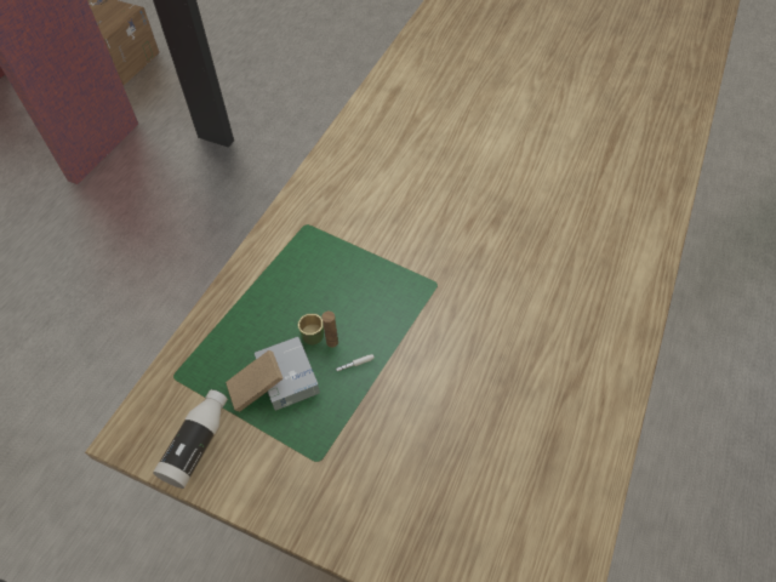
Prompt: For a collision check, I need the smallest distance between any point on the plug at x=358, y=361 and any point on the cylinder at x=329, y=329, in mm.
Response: 41

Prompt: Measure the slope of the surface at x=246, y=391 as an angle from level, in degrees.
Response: 31

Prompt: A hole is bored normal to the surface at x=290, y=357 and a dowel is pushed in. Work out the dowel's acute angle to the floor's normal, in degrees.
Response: 0

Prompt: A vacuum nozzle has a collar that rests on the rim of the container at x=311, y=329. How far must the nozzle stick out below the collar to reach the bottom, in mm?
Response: 29

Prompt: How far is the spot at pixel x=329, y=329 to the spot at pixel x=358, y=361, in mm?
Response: 73

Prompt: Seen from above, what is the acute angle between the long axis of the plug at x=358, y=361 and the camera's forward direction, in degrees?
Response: 68

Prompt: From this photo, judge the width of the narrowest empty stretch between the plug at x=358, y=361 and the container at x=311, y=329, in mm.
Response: 60

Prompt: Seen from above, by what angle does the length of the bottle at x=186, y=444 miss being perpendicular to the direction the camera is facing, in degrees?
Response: 69

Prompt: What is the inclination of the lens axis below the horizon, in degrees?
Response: 54

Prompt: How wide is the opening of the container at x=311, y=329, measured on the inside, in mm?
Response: 38

